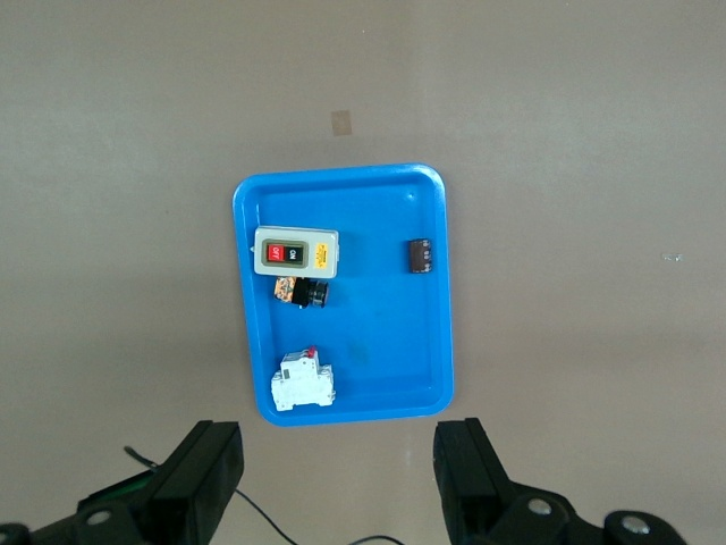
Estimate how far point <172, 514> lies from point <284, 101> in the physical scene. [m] approx 0.508 m
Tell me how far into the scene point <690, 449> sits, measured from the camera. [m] About 0.640 m.
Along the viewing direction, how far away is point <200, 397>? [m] The camera is 0.613 m from point <200, 397>.
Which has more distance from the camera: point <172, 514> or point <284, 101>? Point <284, 101> is the more distant one.
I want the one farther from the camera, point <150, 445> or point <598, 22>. I think point <150, 445>.
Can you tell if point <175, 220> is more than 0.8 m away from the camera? No.
